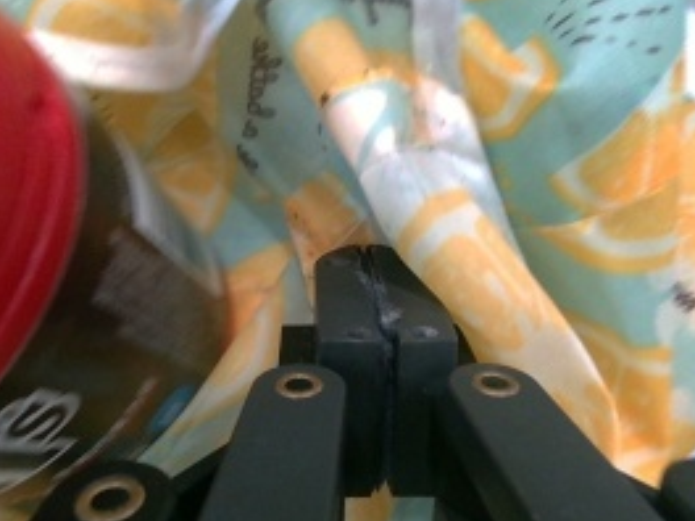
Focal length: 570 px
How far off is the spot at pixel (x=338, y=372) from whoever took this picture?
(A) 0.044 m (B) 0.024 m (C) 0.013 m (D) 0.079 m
(D) 0.079 m

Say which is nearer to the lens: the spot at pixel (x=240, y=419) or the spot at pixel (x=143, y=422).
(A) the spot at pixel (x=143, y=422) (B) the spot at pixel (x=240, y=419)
(B) the spot at pixel (x=240, y=419)

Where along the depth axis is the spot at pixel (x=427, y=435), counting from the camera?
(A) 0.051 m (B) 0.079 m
(B) 0.079 m

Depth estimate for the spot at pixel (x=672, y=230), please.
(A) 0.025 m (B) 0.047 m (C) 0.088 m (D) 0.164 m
(C) 0.088 m

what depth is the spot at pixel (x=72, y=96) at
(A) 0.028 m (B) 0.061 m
(B) 0.061 m

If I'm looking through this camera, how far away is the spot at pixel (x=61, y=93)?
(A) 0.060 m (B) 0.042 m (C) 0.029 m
(A) 0.060 m

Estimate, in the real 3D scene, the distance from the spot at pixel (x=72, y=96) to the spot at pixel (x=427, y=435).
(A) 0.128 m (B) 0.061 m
(B) 0.061 m

